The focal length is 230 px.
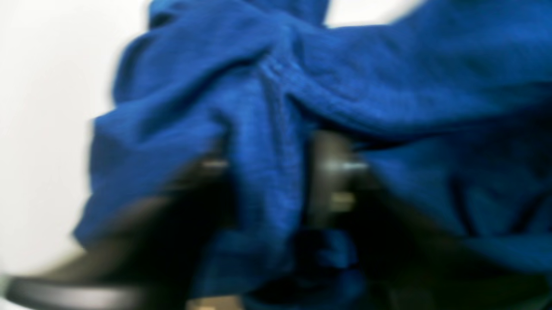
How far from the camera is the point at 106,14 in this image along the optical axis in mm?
187

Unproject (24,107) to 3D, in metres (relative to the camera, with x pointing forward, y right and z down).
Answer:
(0.196, -0.219, -0.043)

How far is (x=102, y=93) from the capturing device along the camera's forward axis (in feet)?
0.600

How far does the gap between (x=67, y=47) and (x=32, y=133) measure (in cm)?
7.8

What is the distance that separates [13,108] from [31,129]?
0.030m

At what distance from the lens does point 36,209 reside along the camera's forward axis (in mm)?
189

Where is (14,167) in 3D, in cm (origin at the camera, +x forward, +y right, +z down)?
(19.5, -22.8, 0.8)

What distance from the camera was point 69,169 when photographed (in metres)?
0.186

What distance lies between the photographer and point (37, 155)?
0.192m

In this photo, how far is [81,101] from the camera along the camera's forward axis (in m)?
0.186

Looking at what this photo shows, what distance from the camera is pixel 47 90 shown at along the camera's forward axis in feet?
0.632

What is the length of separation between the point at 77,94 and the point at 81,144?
4.1 centimetres

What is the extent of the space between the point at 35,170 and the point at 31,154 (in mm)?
14

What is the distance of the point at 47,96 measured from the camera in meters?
0.192

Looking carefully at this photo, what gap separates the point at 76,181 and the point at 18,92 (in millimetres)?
102

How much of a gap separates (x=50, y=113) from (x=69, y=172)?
0.053m

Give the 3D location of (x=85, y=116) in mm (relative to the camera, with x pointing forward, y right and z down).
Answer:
(185, -156, -33)

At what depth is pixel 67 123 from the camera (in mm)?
188
